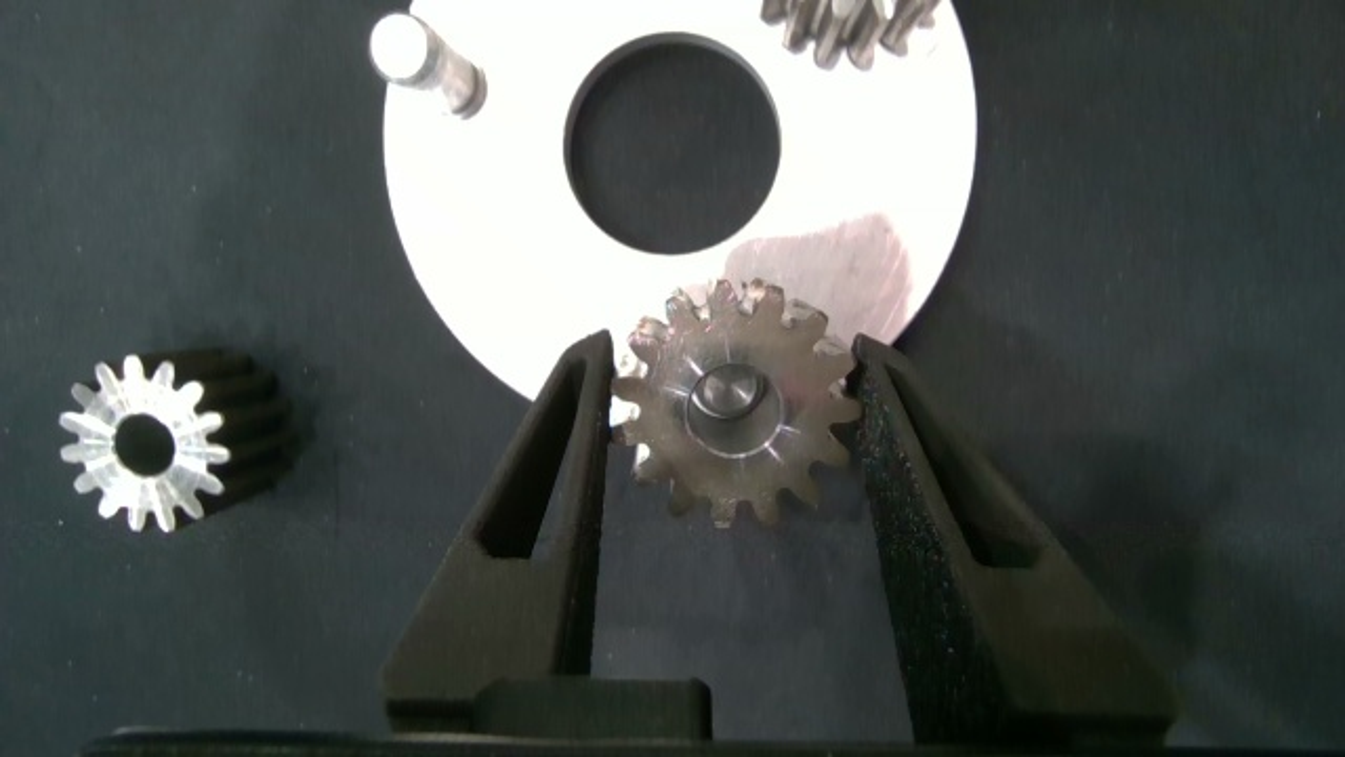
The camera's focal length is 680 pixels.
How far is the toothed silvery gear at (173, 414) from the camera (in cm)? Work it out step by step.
Real span ≈ 3.7 cm
Edge pixels: (169, 353), (181, 512)
Apparent span = √((181 − 169)² + (512 − 353)²) = 159 px
Distance from the camera = focal length × real span ÷ apparent span = 680 × 3.7 ÷ 159 = 15.8 cm
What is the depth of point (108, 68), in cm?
17.0
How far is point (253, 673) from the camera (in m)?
0.19
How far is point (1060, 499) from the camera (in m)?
0.17
